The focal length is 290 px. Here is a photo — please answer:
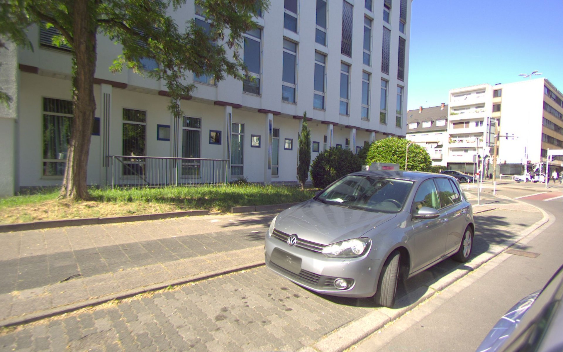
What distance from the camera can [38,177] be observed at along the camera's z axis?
382 inches

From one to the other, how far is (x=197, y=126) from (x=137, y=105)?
270 cm

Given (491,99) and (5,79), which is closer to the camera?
(5,79)

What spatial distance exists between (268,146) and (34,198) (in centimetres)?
960

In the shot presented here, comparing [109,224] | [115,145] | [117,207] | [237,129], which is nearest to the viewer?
[109,224]

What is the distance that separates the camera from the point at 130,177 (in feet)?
37.9

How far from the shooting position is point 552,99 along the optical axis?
2172 inches

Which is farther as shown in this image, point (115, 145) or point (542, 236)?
point (115, 145)

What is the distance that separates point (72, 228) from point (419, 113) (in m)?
79.7

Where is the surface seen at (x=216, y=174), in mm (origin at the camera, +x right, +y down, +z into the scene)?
(-2931, 111, 14030)

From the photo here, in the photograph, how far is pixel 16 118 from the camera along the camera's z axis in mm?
7822

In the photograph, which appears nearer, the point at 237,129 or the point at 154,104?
the point at 154,104

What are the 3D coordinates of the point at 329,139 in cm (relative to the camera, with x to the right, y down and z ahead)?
(312, -193, 1766)

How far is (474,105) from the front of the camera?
5953 cm

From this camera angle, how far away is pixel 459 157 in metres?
60.6

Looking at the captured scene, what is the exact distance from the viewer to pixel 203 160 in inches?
531

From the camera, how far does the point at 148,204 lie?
23.8 feet

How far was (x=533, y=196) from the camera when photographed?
1817 centimetres

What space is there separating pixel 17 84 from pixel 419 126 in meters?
73.9

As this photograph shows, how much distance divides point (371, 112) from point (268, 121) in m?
9.24

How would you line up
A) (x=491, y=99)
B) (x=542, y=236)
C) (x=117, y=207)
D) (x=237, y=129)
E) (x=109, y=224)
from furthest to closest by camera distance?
(x=491, y=99) > (x=237, y=129) > (x=542, y=236) > (x=117, y=207) > (x=109, y=224)

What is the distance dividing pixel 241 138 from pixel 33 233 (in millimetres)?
10705

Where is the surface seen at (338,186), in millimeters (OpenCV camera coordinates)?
(988, 220, 4762)
